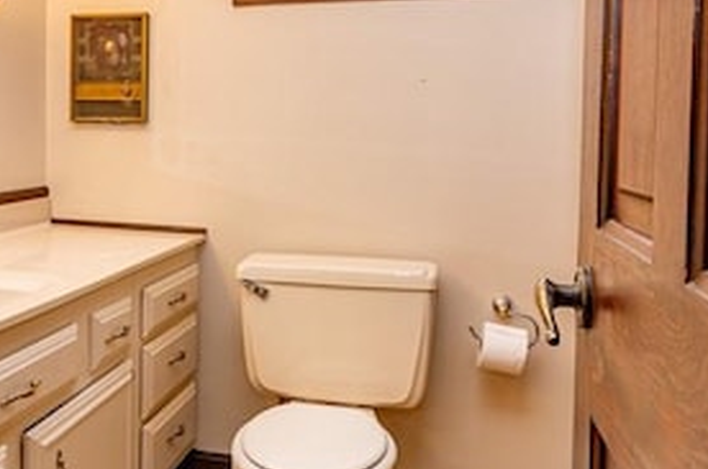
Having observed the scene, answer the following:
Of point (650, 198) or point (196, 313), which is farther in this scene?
point (196, 313)

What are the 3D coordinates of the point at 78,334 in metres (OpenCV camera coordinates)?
(-0.62, 0.22, 1.62)

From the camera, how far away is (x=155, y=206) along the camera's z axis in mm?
2404

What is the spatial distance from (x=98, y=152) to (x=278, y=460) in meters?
1.23

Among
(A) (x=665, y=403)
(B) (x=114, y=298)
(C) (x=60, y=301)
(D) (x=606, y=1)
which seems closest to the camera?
(A) (x=665, y=403)

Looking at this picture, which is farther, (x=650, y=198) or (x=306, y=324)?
(x=306, y=324)

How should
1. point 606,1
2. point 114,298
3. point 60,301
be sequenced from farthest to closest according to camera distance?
point 114,298
point 60,301
point 606,1

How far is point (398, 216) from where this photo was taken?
2304mm

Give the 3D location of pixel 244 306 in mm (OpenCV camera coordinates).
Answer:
(-323, 202, 2166)

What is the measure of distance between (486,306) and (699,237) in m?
1.73

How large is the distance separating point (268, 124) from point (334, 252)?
445 millimetres

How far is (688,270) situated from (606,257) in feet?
0.88

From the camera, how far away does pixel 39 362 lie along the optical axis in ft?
4.78

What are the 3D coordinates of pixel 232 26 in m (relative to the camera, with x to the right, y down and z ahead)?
(-0.39, -0.65, 2.29)

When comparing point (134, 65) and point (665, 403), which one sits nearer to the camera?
point (665, 403)

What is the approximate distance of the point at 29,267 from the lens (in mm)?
1771

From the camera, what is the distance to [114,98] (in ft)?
7.75

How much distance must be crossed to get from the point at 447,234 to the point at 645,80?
156 centimetres

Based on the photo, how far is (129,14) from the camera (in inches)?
91.6

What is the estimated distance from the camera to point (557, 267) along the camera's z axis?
227 centimetres

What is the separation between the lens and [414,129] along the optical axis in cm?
226

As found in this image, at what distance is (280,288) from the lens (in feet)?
7.06

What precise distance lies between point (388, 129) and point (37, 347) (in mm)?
1225
